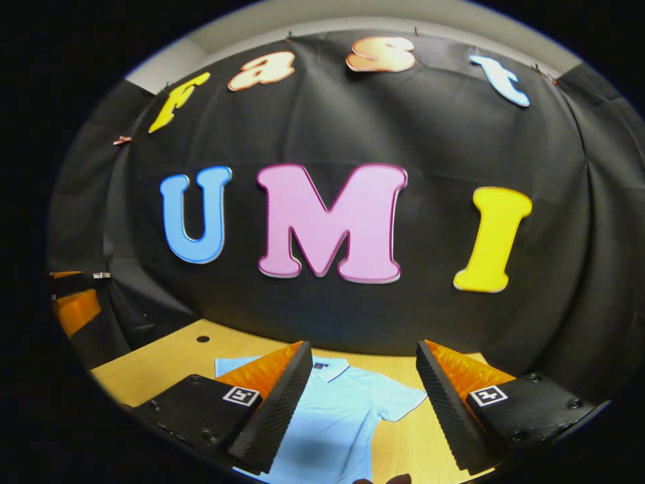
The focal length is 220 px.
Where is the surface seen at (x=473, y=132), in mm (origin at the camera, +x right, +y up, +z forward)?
(325, 295, 339)

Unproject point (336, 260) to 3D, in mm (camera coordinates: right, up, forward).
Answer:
(34, -50, 507)

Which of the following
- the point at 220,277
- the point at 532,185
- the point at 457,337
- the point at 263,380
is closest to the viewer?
the point at 263,380

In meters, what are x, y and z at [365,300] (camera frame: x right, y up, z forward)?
(0.108, -0.170, 0.525)

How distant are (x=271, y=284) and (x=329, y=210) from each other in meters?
0.290

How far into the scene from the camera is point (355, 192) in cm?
44.7

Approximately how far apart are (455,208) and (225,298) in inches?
28.86

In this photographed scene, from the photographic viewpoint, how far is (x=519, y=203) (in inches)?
13.57

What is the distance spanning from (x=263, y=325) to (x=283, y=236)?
0.362m

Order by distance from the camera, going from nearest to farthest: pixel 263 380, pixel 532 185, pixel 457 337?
pixel 263 380, pixel 532 185, pixel 457 337

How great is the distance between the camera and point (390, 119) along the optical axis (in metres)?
0.390

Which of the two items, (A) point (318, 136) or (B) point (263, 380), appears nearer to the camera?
(B) point (263, 380)

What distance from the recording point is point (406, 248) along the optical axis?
1.512 feet

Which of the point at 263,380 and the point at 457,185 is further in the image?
the point at 457,185

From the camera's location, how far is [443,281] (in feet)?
1.498

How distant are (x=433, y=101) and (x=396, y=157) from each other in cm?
19.4

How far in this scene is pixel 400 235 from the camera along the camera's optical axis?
456mm

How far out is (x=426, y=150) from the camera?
38.9 centimetres

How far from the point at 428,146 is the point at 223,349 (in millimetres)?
919

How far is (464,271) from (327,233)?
35.0 centimetres

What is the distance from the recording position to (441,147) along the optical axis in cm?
37.6

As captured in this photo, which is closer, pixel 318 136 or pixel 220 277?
pixel 318 136

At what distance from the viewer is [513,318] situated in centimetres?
42.2
